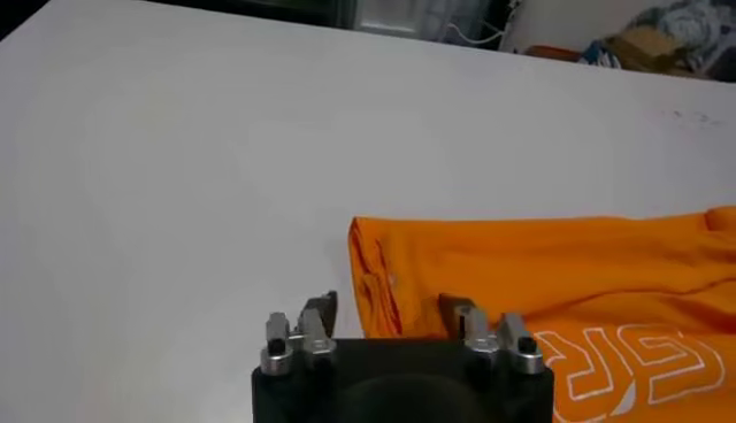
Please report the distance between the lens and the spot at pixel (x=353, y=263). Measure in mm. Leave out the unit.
247
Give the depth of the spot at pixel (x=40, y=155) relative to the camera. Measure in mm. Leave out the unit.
257
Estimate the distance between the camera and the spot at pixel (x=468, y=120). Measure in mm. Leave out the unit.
399
